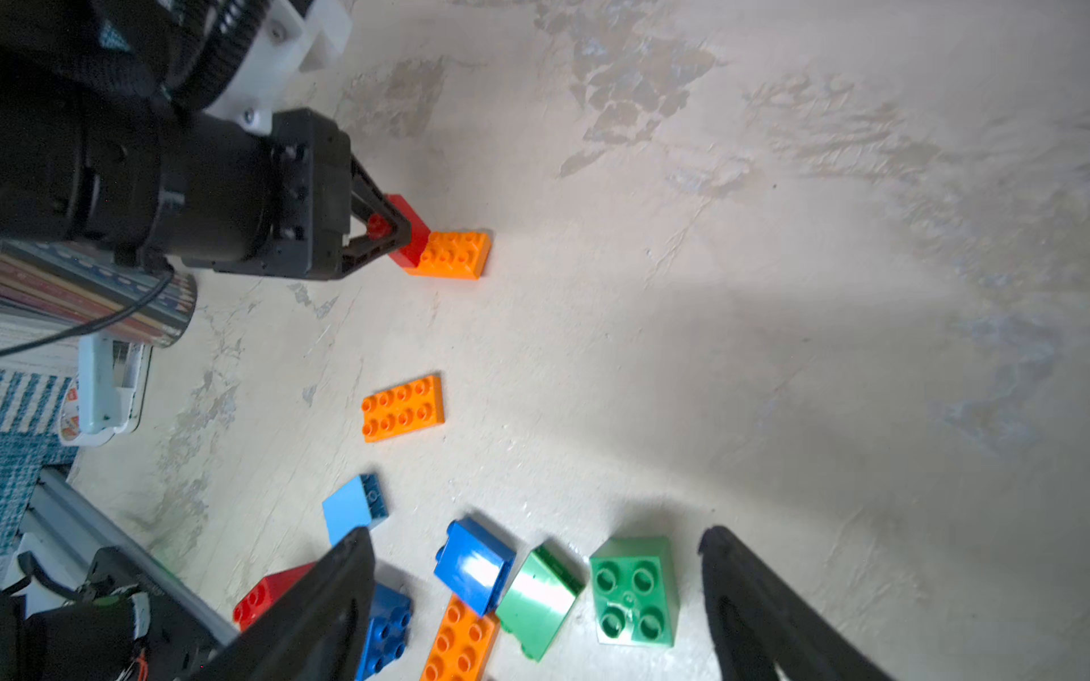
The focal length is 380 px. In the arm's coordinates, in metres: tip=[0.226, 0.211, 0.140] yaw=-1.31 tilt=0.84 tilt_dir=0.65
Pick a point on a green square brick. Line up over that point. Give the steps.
Green square brick: pixel (634, 590)
Spot straight below the gripper: (634, 507)
Error right in the picture: about 0.004 m
Error up in the picture: about -0.028 m
Picture right, in the arm's axes = (cos(yaw), sin(yaw)) = (cos(-1.31), sin(-1.31)) = (0.258, -0.966)
Picture up, in the arm's axes = (-sin(yaw), cos(yaw)) = (0.966, 0.258)
Move = error right * picture right + error up * picture up = 0.004 * (0.258, -0.966) + (-0.028) * (0.966, 0.258) = (-0.026, -0.011) m
Goal = tip + move = (0.226, 0.211) + (-0.026, -0.011) = (0.200, 0.200) m
Distance to move = sqrt((-0.026)^2 + (-0.011)^2) = 0.028 m
Lined up already (within 0.02 m)? 0.028 >= 0.02, so no
